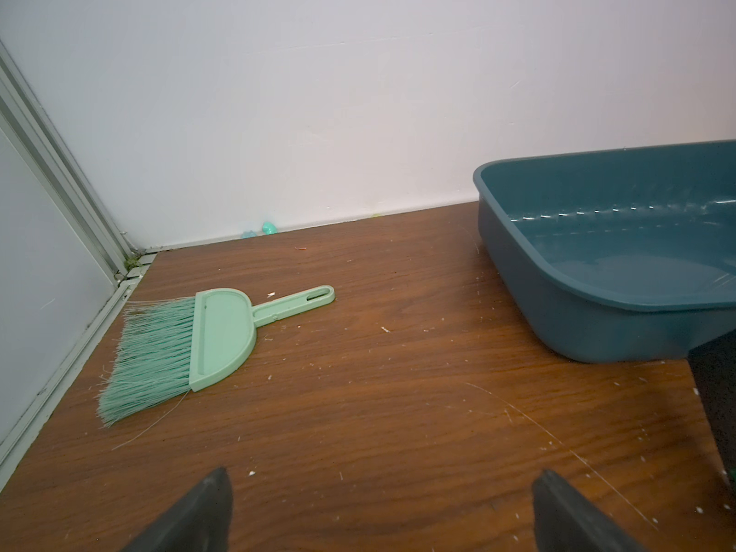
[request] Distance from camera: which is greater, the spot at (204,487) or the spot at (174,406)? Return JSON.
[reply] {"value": "spot at (174,406)"}
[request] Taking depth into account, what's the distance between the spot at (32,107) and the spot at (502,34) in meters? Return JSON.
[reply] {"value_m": 0.53}
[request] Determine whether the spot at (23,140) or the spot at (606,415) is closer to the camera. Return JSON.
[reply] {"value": "spot at (606,415)"}
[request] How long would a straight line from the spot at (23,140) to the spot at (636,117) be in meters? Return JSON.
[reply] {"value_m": 0.77}
